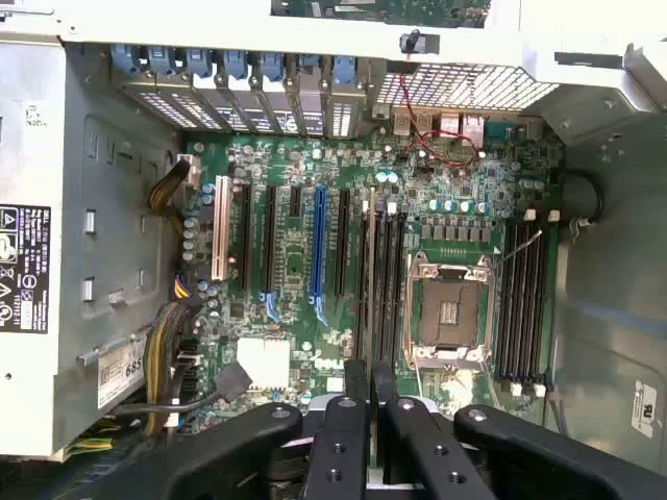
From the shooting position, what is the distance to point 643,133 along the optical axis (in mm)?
261

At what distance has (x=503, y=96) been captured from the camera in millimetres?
279

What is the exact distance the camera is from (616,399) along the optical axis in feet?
0.927

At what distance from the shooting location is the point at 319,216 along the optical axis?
341 mm

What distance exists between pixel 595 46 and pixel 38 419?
349 mm

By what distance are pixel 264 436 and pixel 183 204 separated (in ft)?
0.943

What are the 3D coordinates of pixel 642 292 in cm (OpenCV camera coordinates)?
(20.2, 2.4, 26.4)

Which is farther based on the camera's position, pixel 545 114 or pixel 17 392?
pixel 545 114

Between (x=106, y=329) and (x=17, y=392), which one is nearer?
(x=17, y=392)

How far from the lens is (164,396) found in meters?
0.276

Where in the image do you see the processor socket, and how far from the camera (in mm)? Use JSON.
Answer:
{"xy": [450, 314], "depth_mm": 352}

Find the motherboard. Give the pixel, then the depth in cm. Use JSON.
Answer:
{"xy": [303, 168], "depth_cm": 34.5}

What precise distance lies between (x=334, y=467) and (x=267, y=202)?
0.913 feet

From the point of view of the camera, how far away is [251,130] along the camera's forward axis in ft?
1.092

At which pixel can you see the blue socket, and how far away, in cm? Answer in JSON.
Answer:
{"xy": [315, 240], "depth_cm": 34.0}

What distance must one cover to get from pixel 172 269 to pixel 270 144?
13.2cm

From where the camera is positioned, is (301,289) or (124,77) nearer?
(124,77)

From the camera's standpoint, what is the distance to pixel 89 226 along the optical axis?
8.92 inches

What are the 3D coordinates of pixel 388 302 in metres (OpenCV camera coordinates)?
(0.047, 0.040, 0.349)

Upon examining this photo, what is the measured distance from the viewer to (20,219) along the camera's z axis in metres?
0.201
